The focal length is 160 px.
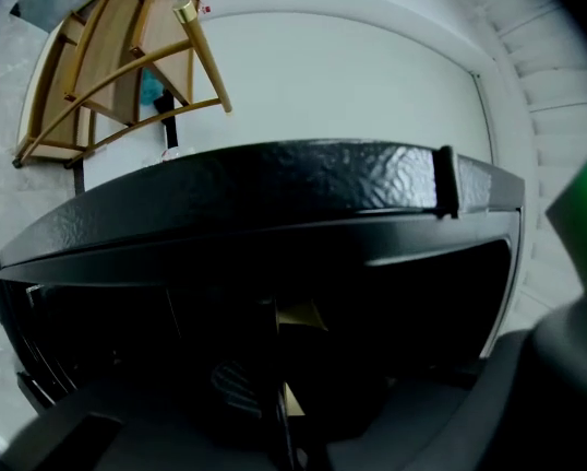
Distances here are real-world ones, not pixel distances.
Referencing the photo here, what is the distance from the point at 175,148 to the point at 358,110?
0.79 metres

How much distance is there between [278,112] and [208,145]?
0.32 meters

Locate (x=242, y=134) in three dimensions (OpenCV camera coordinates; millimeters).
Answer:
(-200, -417, 600)

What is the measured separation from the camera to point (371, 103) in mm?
634

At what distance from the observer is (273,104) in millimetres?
587

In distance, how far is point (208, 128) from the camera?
0.57m

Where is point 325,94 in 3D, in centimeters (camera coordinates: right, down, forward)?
(15.5, -62.1, 60.5)

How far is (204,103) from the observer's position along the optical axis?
1.239 ft

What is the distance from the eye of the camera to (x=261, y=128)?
0.60 metres

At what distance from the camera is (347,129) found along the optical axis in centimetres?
65.1

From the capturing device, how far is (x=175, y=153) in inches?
18.91

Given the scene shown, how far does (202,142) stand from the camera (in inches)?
22.93

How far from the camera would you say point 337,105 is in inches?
24.49

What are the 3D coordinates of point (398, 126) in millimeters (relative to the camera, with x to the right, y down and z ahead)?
(528, -538, 672)
